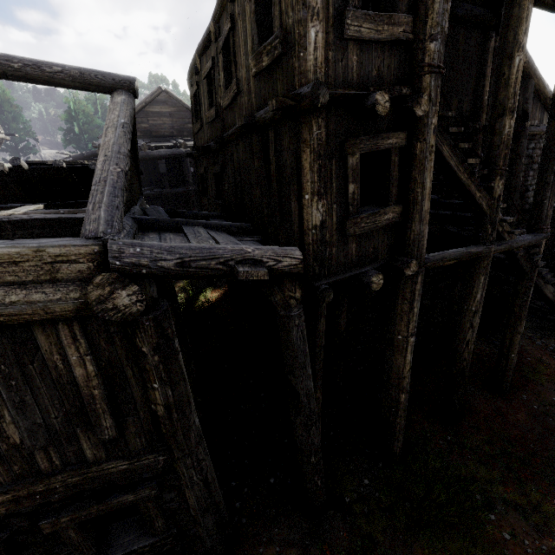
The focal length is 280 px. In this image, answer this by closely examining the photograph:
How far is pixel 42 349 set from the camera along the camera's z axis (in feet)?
10.3

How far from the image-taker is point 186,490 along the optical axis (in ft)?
14.1

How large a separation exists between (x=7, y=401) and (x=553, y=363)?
15.0m

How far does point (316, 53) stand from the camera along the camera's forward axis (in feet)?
12.4

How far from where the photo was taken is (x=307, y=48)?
3.77 metres

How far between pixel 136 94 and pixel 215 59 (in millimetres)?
2646

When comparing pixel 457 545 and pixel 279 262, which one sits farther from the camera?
pixel 457 545

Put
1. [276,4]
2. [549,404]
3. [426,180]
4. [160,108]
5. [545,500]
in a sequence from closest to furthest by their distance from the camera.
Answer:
[276,4] → [426,180] → [545,500] → [549,404] → [160,108]

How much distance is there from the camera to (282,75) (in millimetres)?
4461

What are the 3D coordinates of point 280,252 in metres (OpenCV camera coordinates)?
(0.04, -0.35, 3.89)

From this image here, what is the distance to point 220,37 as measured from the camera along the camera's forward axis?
6.63 metres

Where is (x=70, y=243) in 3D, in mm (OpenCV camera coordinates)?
(-2204, -365, 2957)

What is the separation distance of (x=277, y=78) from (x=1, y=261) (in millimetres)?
4585

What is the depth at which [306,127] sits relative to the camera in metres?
4.08

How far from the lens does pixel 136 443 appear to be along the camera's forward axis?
383cm

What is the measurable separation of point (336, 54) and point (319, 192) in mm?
1936

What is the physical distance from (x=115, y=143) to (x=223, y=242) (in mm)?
2546

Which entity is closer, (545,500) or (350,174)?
(350,174)

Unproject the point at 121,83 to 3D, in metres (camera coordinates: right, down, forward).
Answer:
(-3.41, -4.24, 6.07)

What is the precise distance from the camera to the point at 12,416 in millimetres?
3189

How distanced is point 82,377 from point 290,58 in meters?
5.18

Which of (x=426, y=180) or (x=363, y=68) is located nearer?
(x=363, y=68)

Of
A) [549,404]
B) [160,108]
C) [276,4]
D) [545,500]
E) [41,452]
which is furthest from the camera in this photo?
[160,108]
